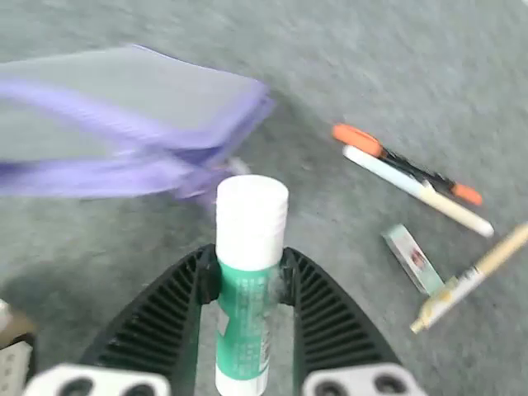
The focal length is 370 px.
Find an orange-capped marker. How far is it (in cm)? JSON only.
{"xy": [400, 165], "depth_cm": 31.7}
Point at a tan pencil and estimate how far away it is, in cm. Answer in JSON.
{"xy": [474, 276], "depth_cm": 31.4}
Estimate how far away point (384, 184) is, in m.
0.32
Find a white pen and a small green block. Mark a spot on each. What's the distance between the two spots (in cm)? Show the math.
White pen: at (417, 190), depth: about 31.6 cm
Small green block: at (412, 260), depth: about 30.2 cm
Gap in the image plane: about 5.8 cm
Depth gap = 31.6 - 30.2 = 1.4 cm
Distance = sqrt(gap in the image plane^2 + depth gap^2) = sqrt(5.8^2 + 1.4^2) = 6.0 cm
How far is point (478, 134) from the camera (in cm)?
33.4
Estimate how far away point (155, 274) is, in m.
0.30
